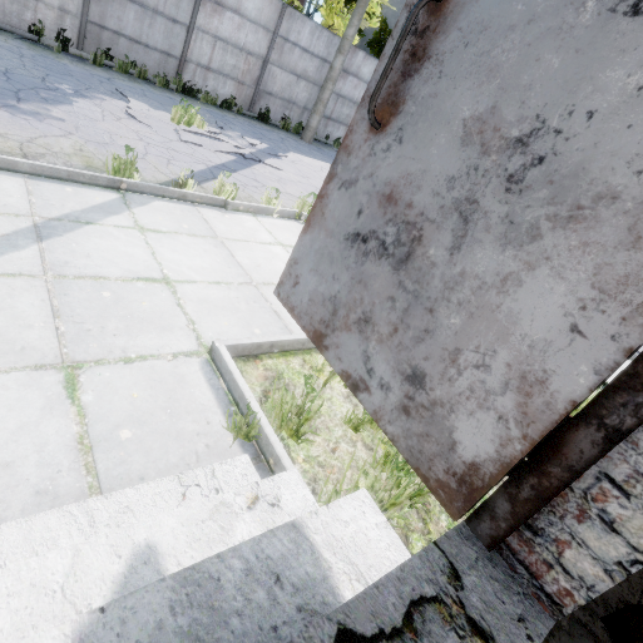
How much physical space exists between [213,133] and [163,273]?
287 inches

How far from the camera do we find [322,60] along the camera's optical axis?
14.9 metres

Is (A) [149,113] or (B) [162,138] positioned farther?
(A) [149,113]

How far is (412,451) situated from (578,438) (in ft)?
1.59

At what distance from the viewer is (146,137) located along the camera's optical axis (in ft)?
23.1

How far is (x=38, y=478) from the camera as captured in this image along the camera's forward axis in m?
1.95

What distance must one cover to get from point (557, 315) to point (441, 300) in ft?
1.05

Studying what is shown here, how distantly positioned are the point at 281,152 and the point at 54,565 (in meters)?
11.5

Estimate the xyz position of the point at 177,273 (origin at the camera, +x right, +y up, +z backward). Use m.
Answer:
(-1.46, 0.49, -3.91)

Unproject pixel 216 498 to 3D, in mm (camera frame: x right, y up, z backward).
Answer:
(-433, -708, -1653)

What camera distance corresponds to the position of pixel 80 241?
3.62 metres

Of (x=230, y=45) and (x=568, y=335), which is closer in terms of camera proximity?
(x=568, y=335)

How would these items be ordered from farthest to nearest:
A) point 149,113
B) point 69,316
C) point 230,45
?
point 230,45, point 149,113, point 69,316

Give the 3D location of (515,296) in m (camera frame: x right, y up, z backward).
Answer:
(0.53, 0.07, -1.13)

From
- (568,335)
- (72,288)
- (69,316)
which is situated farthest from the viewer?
(72,288)

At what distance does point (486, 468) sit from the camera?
1219 millimetres

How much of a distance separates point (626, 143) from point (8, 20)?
14248 millimetres

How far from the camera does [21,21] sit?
9475 millimetres

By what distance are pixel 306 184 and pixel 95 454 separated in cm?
819

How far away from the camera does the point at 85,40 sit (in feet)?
34.3

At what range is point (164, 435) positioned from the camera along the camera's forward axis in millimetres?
2456

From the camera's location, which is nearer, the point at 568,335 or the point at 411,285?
the point at 568,335

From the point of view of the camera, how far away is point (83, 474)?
206 cm
